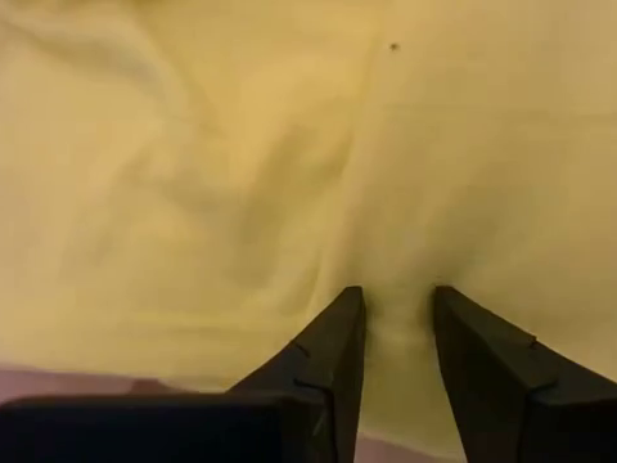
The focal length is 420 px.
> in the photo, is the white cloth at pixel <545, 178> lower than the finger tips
No.
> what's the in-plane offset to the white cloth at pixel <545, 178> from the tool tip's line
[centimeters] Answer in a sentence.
Centering the claw on the white cloth at pixel <545, 178> means moving it 3.9 centimetres right and 3.1 centimetres up.
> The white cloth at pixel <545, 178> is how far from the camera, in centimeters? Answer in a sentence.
The white cloth at pixel <545, 178> sits 11.4 centimetres from the camera.
